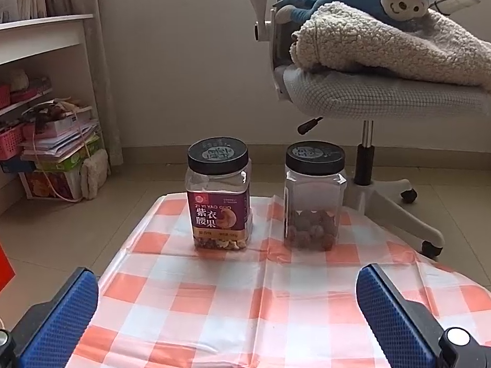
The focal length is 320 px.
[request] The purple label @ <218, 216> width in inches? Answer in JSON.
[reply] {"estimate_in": 3.7}
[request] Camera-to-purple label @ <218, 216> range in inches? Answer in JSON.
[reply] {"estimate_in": 19.9}
